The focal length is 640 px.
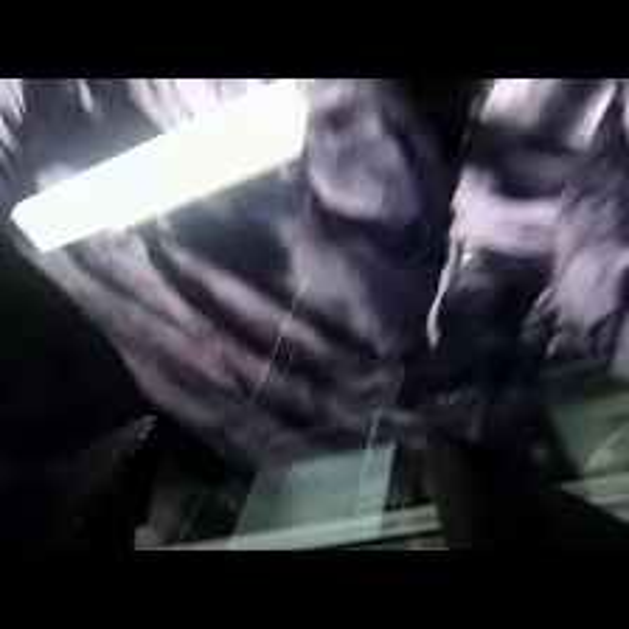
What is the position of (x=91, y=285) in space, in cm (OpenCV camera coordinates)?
(-6.9, -2.4, 24.3)

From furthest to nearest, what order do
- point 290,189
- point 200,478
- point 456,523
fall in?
point 200,478 > point 290,189 > point 456,523

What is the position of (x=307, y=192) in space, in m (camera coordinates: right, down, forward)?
(0.010, -0.049, 0.202)

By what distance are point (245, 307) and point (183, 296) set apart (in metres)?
0.024

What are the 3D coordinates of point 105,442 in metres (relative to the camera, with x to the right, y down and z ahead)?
(-0.038, 0.021, 0.145)

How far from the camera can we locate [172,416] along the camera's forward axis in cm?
27.3

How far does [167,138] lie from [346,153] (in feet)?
0.187

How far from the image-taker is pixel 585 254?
0.189 meters

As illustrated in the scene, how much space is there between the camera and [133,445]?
5.75 inches

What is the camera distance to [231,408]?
0.857 feet

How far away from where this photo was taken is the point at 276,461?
0.891 ft

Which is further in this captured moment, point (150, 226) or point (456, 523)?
point (150, 226)

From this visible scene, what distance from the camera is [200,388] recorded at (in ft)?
0.851

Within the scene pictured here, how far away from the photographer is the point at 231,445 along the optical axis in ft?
0.896

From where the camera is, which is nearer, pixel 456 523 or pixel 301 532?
pixel 456 523

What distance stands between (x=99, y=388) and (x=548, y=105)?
0.197m

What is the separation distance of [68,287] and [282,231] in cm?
9.0

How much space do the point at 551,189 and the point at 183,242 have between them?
0.117 m

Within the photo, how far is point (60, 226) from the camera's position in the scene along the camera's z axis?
0.759 feet

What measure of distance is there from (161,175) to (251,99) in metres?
0.040

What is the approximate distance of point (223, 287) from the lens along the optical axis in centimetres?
22.9

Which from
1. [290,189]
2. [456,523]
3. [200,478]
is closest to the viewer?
[456,523]
